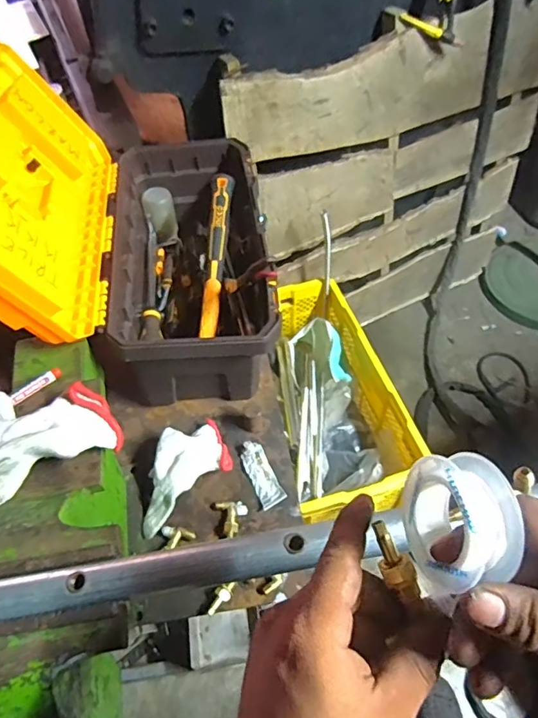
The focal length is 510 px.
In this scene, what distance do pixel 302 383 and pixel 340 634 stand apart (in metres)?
1.228

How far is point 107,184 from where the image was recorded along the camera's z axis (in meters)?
0.796

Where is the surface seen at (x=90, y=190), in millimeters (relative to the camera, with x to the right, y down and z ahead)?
(-274, -255, 794)

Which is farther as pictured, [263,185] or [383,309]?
[383,309]

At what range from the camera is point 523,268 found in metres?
1.994

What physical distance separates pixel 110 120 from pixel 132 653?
128.4cm

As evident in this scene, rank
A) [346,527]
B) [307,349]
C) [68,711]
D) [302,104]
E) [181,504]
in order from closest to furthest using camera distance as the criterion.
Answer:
[346,527], [68,711], [181,504], [302,104], [307,349]

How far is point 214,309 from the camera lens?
727mm

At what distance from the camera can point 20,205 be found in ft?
1.979

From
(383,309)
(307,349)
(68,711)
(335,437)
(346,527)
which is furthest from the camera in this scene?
(383,309)

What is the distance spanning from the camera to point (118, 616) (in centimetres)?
35.4

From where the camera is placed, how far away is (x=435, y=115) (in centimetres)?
142.4

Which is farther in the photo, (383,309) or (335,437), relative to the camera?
(383,309)

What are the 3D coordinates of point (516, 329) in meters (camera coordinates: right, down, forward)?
(0.876, -0.099, 1.882)

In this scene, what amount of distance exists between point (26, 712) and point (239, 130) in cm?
117.9

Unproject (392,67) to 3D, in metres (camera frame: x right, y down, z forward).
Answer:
(0.283, -0.672, 1.266)

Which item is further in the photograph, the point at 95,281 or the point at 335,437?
the point at 335,437

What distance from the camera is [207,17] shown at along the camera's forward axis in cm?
109.6

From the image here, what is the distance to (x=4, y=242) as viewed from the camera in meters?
0.539

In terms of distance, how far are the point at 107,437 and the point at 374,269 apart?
4.476ft

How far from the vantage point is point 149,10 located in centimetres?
104.3

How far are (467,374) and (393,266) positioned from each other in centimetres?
43.3

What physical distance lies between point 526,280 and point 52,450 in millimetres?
1927
